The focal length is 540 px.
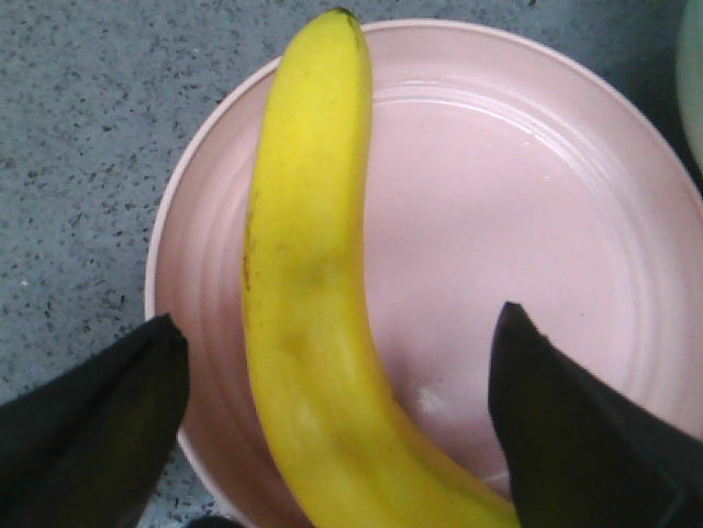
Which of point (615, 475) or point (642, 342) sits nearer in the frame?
point (615, 475)

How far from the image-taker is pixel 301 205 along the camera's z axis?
0.162 metres

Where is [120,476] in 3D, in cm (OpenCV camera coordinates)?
(-3.6, 3.7, 8.4)

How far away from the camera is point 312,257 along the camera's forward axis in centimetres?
15.8

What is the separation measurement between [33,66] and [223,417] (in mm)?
161

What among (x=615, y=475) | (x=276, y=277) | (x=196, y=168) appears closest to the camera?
(x=615, y=475)

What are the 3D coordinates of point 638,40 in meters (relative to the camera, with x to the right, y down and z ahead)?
(0.129, -0.090, 0.245)

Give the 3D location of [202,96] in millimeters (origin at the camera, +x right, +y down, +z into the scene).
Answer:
(-61, -59, 221)

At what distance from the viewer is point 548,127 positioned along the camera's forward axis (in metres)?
0.219

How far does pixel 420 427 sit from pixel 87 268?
132 millimetres

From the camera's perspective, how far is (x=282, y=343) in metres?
0.150

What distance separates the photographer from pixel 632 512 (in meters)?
0.071

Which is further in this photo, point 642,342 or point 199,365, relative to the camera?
point 642,342

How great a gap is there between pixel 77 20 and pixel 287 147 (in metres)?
0.129

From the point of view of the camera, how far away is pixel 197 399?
16.7 centimetres

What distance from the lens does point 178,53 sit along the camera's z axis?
22.6cm

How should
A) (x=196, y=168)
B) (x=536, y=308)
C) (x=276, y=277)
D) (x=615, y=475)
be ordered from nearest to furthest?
(x=615, y=475)
(x=276, y=277)
(x=196, y=168)
(x=536, y=308)

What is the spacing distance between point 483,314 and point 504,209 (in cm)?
4.3

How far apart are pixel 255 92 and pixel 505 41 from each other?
98 millimetres

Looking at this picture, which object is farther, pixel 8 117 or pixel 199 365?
pixel 8 117

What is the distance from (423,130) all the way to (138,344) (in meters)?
0.154

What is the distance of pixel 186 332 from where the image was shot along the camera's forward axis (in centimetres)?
17.4

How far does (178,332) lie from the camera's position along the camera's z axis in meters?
0.105
